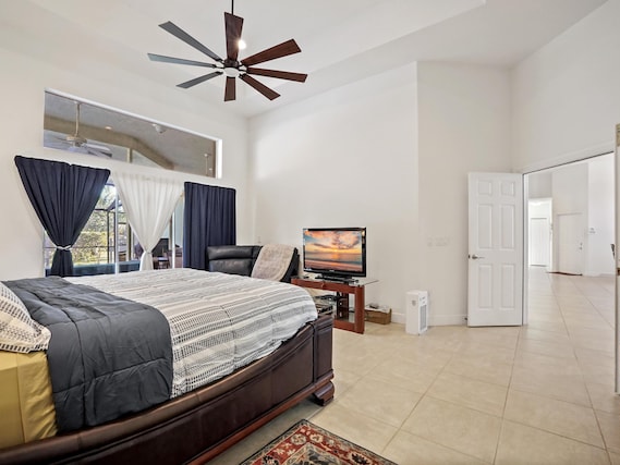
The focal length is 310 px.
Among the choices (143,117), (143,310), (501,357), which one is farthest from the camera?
(143,117)

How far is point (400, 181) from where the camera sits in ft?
14.4

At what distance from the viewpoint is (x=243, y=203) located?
6.17 m

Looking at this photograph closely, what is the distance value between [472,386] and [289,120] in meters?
4.77

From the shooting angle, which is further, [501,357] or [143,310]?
[501,357]

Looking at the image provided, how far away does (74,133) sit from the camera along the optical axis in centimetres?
394

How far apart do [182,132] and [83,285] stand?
12.2 feet

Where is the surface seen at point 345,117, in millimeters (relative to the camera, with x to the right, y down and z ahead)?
(554, -1815, 4925)

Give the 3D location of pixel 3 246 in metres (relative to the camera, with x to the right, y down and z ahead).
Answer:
(-3.38, 0.16, 3.28)

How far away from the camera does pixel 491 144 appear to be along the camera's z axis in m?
4.39

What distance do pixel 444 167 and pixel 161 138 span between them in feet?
14.1

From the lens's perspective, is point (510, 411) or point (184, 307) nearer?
point (184, 307)

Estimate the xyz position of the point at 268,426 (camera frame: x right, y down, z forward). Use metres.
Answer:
(-0.27, 1.25, 2.00)

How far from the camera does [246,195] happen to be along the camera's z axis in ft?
20.5

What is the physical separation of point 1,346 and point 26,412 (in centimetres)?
25

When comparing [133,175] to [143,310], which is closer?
[143,310]

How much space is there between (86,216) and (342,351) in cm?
358

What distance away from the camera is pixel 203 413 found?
1.47 meters

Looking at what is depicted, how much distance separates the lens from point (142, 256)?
182 inches

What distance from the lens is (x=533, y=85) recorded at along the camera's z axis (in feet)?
13.2

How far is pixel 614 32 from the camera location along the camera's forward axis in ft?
9.92

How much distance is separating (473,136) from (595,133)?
4.44 ft

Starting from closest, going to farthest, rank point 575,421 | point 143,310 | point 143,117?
1. point 143,310
2. point 575,421
3. point 143,117
